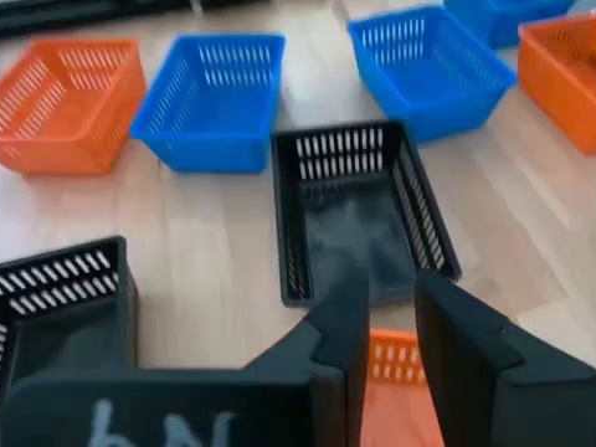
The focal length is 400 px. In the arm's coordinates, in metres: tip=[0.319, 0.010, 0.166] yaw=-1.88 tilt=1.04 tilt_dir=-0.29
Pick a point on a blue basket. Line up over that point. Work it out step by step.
Blue basket: pixel (204, 122)
Spot straight below the gripper: (375, 432)
Gap right in the image ~ -0.169 m
Gap up in the image ~ 0.291 m
Image right, in the arm's axes = (cos(yaw), sin(yaw)) = (cos(-1.88), sin(-1.88)) = (-0.304, -0.953)
Image up, in the arm's axes = (-sin(yaw), cos(yaw)) = (0.953, -0.304)
Move = gap right * image right + gap up * image up = -0.169 * (-0.304, -0.953) + 0.291 * (0.953, -0.304) = (0.329, 0.073) m
Goal = tip + move = (0.319, 0.010) + (0.329, 0.073) = (0.648, 0.083) m
Distance to move = sqrt(0.329**2 + 0.073**2) = 0.337 m
Lined up before the move (within 0.02 m)? 0.337 >= 0.02, so no
